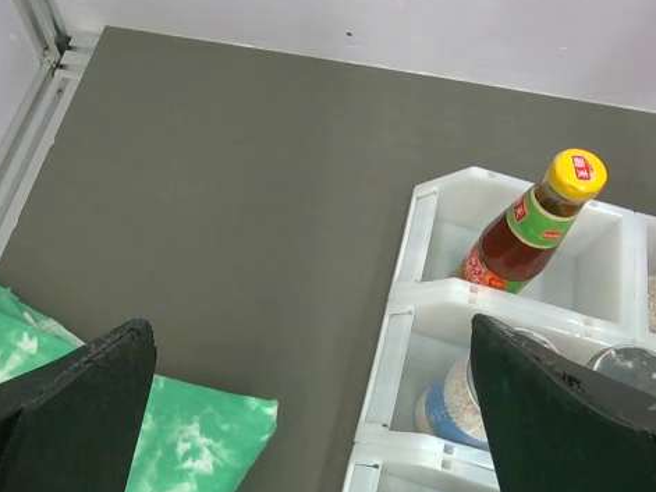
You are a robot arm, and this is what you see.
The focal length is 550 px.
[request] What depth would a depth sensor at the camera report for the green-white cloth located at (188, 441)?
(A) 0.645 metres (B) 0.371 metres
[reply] B
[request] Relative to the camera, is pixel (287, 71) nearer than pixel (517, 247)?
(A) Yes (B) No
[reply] B
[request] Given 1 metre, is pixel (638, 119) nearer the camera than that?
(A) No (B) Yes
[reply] B
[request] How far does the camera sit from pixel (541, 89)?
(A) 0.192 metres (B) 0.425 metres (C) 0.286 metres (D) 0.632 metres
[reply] D
